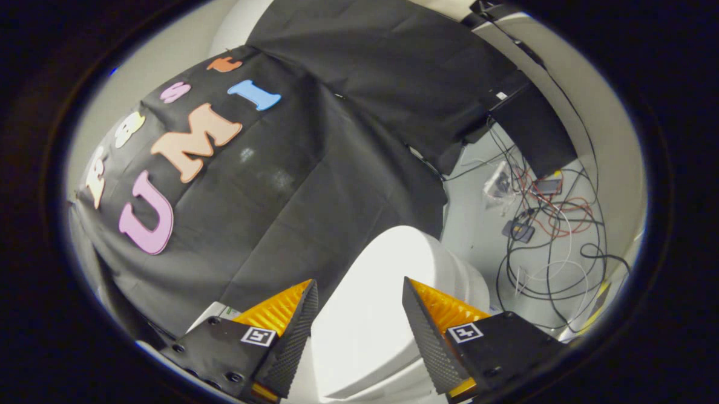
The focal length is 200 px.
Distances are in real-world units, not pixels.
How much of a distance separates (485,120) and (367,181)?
0.77 m

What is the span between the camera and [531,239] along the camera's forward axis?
395 millimetres

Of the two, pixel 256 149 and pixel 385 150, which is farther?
pixel 385 150

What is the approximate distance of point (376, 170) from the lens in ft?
2.92

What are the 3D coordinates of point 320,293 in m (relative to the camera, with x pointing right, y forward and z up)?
(-0.139, 0.619, -0.368)

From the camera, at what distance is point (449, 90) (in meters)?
0.75

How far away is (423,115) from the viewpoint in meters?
0.91

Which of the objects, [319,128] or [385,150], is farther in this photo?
[385,150]

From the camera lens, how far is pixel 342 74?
0.87 metres

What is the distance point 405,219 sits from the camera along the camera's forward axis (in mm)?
883

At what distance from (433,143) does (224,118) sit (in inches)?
40.89

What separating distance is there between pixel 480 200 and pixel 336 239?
0.62m

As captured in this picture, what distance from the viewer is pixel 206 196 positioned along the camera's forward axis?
0.53m

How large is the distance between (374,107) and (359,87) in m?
0.16

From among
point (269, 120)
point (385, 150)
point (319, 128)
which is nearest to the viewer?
point (269, 120)

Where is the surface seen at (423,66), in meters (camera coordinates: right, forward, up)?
(0.306, 0.701, 0.758)

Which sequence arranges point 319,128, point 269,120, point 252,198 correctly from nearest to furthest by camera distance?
point 252,198, point 269,120, point 319,128

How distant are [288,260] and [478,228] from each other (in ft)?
2.30

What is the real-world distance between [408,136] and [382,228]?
59.6cm

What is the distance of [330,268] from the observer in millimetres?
669

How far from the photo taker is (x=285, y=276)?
58.6cm

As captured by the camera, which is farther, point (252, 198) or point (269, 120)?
point (269, 120)

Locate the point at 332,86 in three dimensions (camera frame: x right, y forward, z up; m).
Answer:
(-0.153, 0.926, 0.740)
